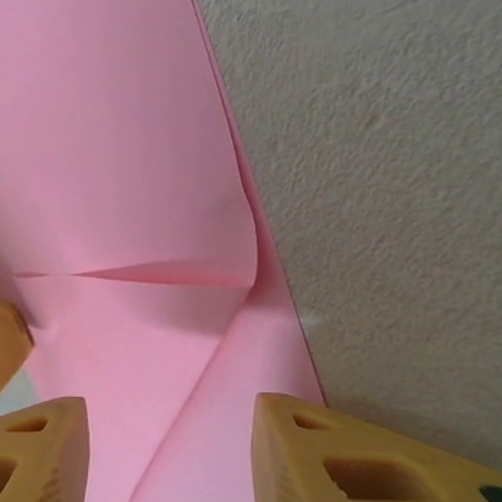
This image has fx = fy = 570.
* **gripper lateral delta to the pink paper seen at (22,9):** left 3 cm
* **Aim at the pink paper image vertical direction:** up
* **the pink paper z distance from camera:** 10 cm
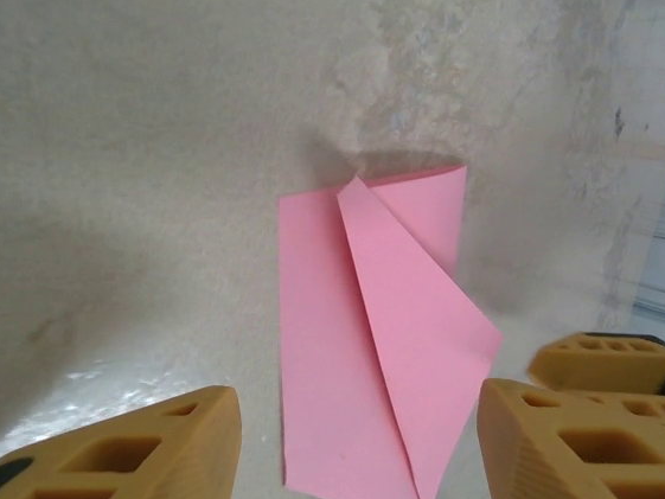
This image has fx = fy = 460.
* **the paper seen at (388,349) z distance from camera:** 18 cm
